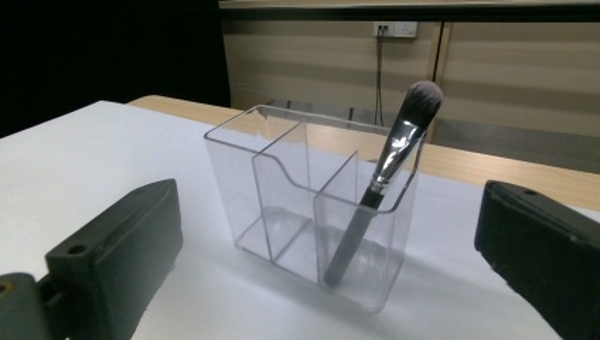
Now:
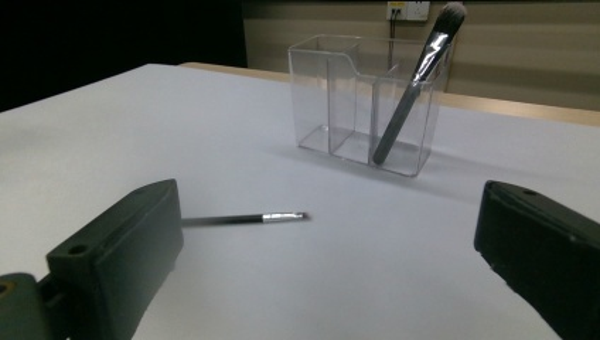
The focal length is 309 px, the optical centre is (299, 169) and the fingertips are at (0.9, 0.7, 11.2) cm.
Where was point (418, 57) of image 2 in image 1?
[380, 153]
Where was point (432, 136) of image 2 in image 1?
[405, 237]
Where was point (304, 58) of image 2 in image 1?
[225, 153]
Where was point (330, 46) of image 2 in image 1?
[268, 126]
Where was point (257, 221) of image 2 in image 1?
out of view
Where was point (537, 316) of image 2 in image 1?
out of view
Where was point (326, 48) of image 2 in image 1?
[261, 130]
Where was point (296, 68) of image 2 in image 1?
[216, 162]
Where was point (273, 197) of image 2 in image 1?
out of view
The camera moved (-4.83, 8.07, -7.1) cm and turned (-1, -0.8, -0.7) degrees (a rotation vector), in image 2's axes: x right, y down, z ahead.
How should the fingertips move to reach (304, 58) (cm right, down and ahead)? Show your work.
Match in image 1: (225, 153)
Lens distortion: small
Corrected for the turn = (225, 153) rotated by (1, 0.8, 0.7) degrees = (230, 147)
Disparity in y = 147 − 58 = 89 px
Pixels from centre = 147 − 169 = -22 px
Depth = (focal length × move down − pixels from centre × move ahead) ÷ disparity = (309 × 8.07 − (-22) × (-7.1)) ÷ 89 = (2493.63 − 156.2) ÷ 89 = 2337.43 ÷ 89 = 26.3 cm
Right of the camera = (x − centre x) × depth ÷ focal length = (304 − 299) × 26.3 ÷ 309 = 0.4 cm
Down from the camera = (y − centre y) × depth ÷ focal length = (58 − 169) × 26.3 ÷ 309 = -9.4 cm
Offset = (right, down, depth) − fingertips = (0.4, -9.4, 26.3) − (0.9, 0.7, 11.2) = (-0.5, -10.1, 15.1) cm
Between the fingers? no
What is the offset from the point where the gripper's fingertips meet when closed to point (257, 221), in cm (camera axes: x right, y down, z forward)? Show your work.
Match in image 1: out of view, so can't triangulate
Depth ≈ 23.7 cm
Right of the camera = (x − centre x) × depth ÷ focal length = (257 − 299) × 23.7 ÷ 309 = -3.2 cm
Down from the camera = (y − centre y) × depth ÷ focal length = (221 − 169) × 23.7 ÷ 309 = 4.0 cm
Offset = (right, down, depth) − fingertips = (-3.2, 4.0, 23.7) − (0.9, 0.7, 11.2) = (-4.1, 3.3, 12.5) cm
Between the fingers? no
